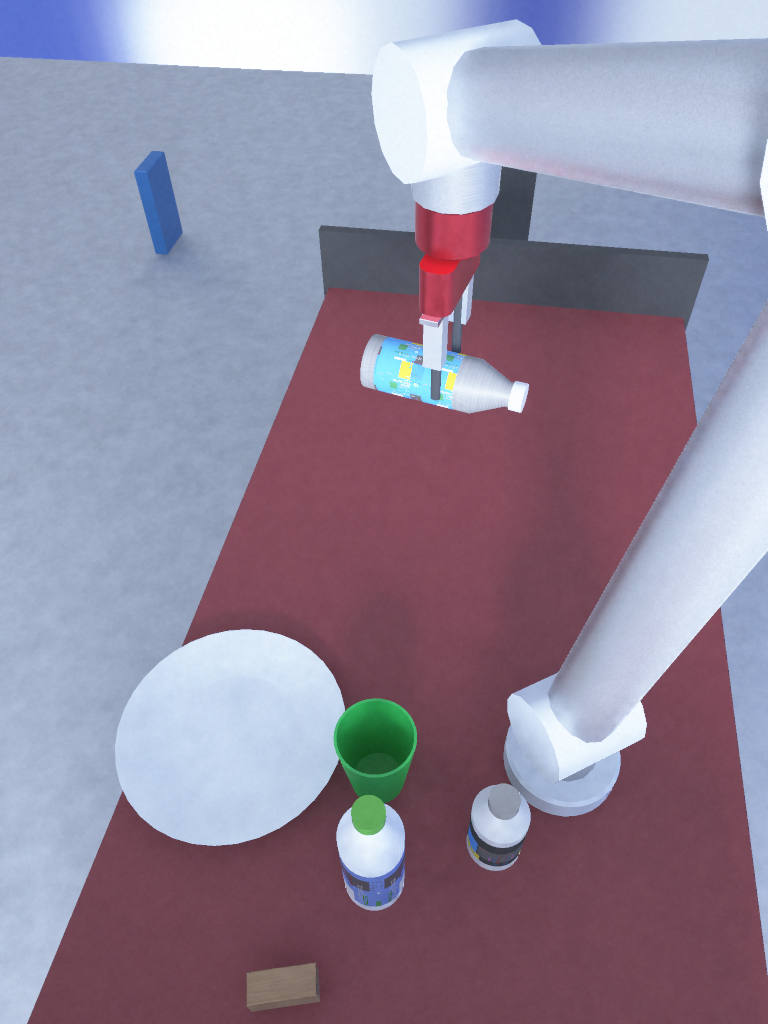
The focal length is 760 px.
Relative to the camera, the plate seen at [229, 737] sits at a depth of 893 millimeters.
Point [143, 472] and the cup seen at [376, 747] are 1665 millimeters apart.
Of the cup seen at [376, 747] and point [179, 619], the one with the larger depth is point [179, 619].
